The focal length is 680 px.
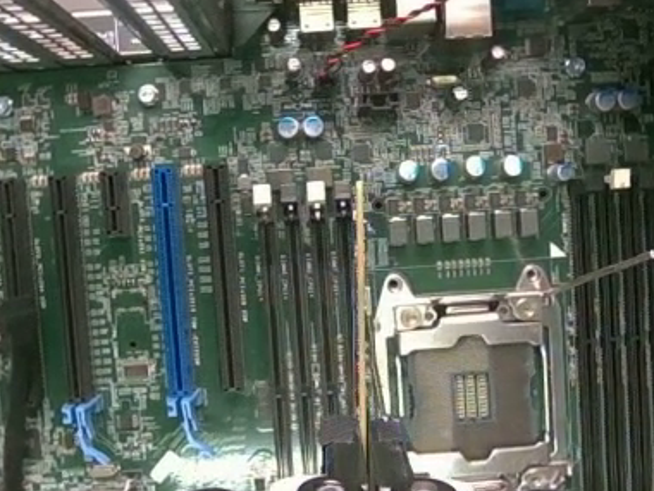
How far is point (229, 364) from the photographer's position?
0.268 metres

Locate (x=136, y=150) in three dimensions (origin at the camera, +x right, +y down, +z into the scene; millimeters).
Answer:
(-76, -38, 269)

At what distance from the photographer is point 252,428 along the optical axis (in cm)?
27.9

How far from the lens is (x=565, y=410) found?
0.282 m

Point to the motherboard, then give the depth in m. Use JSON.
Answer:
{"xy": [116, 121], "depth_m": 0.271}

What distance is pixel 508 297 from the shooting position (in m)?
0.275

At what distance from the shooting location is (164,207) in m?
0.264

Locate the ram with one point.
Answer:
(364,312)

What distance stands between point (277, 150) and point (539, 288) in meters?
0.120

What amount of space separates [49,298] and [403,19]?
176 millimetres

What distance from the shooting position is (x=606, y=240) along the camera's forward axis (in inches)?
10.87

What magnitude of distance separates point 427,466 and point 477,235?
0.096 metres

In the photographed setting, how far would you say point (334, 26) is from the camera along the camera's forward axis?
268 millimetres

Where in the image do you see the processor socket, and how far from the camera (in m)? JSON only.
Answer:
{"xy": [474, 386], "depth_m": 0.278}

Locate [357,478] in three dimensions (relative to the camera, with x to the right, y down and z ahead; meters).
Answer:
(0.005, 0.041, 0.119)

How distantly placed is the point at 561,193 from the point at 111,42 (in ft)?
0.607

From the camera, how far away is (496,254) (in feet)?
0.911
